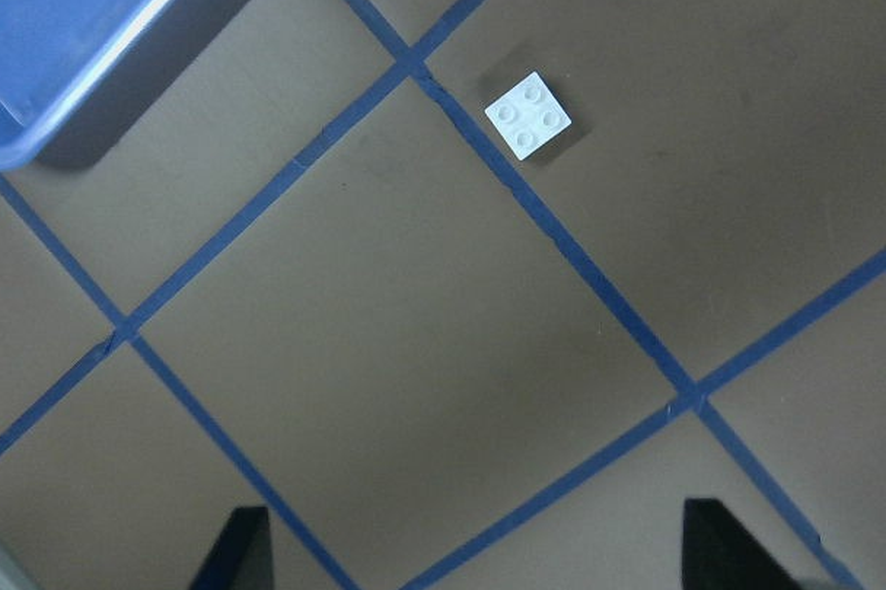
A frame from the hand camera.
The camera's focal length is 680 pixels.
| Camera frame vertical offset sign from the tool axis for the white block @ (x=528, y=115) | up |
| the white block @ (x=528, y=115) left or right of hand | right |
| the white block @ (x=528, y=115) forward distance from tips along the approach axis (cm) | 19 |
